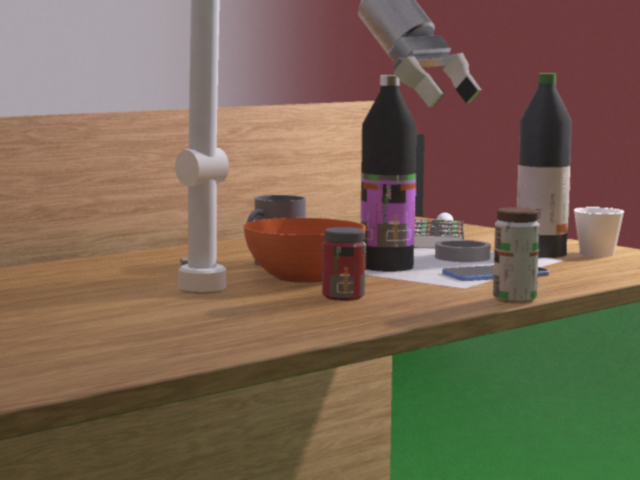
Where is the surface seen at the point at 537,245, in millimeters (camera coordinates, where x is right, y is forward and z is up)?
(310, 2010, -8)

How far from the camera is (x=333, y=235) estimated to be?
2.005 m

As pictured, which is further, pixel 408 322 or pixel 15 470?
pixel 15 470

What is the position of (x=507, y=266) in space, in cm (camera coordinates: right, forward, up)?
(26.6, 200.2, -3.8)

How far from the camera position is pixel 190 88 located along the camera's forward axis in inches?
80.01

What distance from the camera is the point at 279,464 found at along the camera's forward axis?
282.5 centimetres

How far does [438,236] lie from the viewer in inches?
98.16

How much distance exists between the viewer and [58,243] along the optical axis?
7.897ft

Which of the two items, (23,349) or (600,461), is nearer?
(23,349)

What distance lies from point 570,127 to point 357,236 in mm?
568

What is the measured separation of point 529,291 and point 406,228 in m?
0.308

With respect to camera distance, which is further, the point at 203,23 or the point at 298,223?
the point at 298,223

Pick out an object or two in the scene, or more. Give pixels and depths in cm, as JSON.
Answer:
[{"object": "bottle", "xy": [388, 180], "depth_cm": 223.2}]

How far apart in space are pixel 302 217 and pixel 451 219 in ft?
1.659

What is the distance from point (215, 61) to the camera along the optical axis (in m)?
2.024

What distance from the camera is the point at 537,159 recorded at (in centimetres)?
238.1

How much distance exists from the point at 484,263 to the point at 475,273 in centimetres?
14.6

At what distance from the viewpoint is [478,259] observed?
7.732 feet
